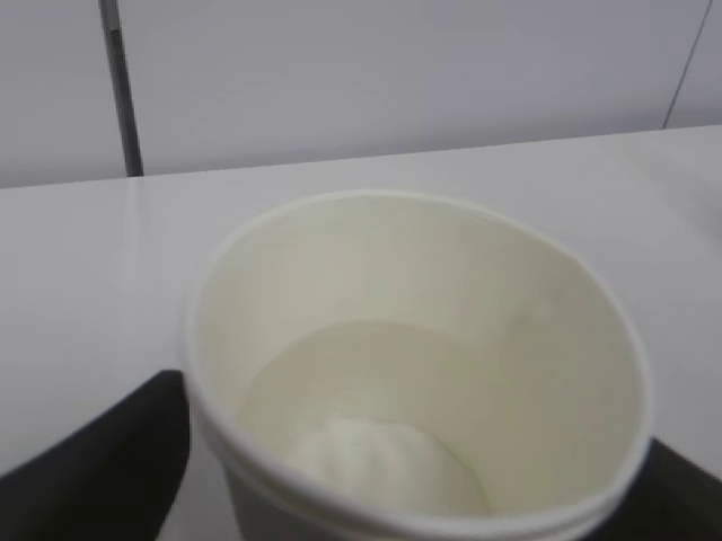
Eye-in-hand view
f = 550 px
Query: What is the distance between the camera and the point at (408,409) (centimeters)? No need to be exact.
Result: Roughly 16 cm.
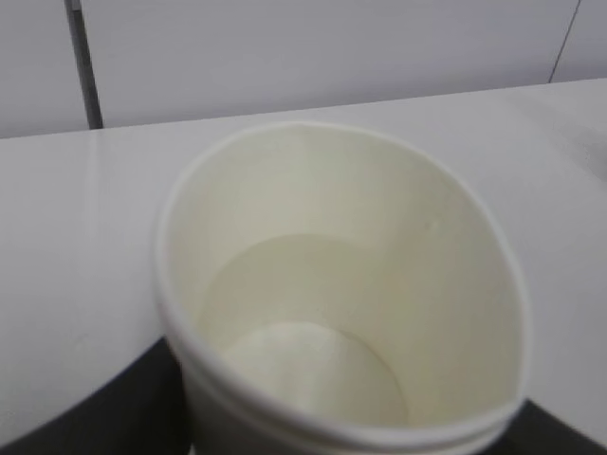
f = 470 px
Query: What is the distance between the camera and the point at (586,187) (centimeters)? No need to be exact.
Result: Roughly 27 cm.
